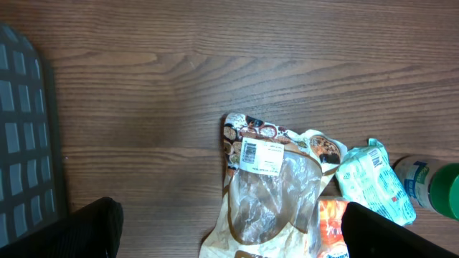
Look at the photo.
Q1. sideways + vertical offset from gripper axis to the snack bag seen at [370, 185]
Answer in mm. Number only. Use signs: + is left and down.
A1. [-189, 133]

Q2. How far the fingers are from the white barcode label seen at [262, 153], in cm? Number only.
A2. 17.9

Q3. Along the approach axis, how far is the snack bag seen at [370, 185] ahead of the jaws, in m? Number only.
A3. 0.178

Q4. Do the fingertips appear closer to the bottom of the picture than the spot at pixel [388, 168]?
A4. yes

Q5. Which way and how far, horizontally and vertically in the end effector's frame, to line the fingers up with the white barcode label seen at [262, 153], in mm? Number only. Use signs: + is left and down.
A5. [-37, 72]

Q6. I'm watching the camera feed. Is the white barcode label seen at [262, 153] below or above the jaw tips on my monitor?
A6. above

